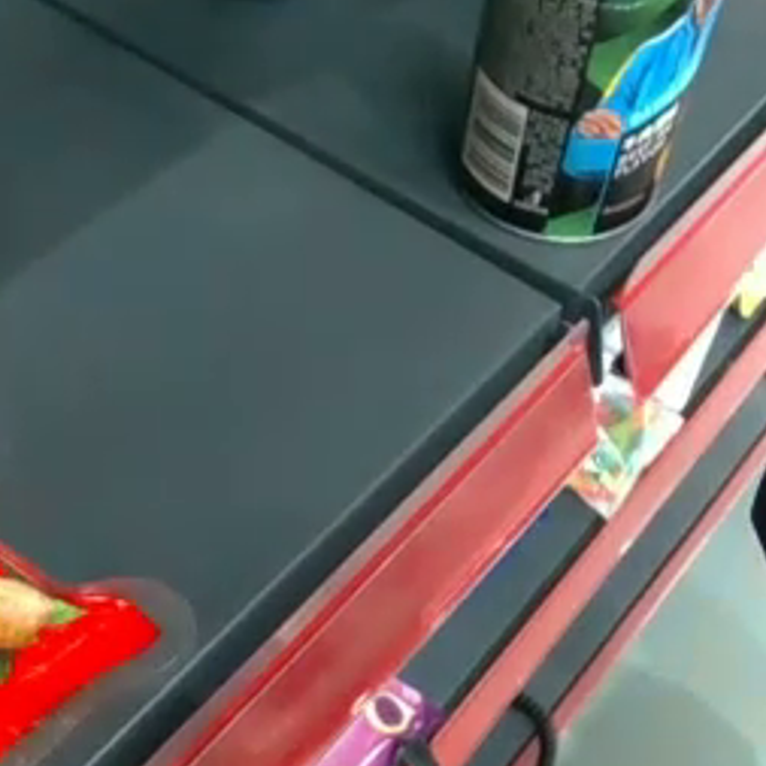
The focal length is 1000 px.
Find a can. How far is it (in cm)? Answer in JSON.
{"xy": [591, 46], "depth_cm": 26.4}
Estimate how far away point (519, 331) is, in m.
0.30
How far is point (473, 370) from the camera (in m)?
0.29
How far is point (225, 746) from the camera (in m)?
0.24
